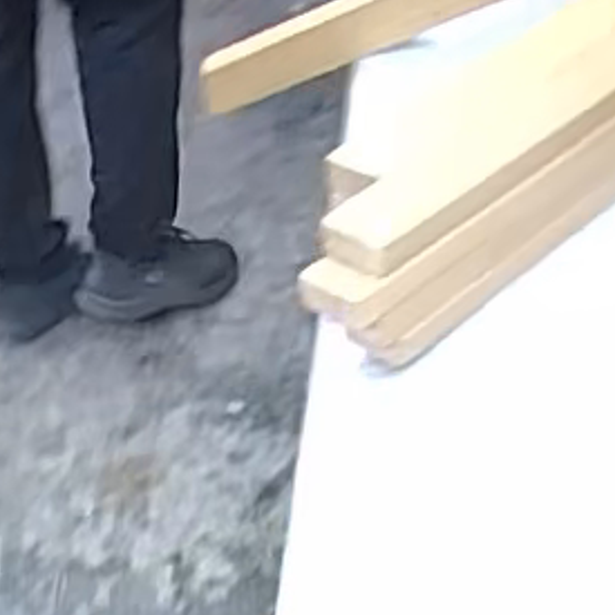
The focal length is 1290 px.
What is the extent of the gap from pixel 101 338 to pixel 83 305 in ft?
0.21

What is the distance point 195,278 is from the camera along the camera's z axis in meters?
2.09

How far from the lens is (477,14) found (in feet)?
3.87

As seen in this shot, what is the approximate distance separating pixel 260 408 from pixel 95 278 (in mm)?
338

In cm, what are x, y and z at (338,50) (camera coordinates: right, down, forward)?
(3.0, -24.5, 122.0)

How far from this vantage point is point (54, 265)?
6.827ft

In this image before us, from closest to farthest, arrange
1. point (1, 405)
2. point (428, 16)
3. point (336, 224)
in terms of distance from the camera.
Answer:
point (336, 224)
point (428, 16)
point (1, 405)

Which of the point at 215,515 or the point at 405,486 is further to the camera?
the point at 215,515

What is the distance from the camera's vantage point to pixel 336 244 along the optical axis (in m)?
0.80

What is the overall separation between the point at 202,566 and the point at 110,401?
1.165 ft

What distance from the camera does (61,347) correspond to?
2.09 meters

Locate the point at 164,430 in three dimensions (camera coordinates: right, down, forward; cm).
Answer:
(-20.8, 17.9, 189.9)

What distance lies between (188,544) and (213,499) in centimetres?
8.3

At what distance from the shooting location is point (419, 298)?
2.724 ft

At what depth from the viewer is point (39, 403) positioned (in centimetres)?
196.1

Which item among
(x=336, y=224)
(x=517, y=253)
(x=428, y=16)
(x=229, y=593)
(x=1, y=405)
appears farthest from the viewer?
(x=1, y=405)

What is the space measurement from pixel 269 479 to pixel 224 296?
1.430 feet

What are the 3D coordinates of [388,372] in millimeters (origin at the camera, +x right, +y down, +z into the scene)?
(54, 44, 869)

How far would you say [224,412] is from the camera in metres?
1.92

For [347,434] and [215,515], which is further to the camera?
[215,515]

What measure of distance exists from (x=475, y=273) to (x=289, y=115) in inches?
67.96

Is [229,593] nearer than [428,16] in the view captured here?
No

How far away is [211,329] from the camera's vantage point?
212.8 centimetres
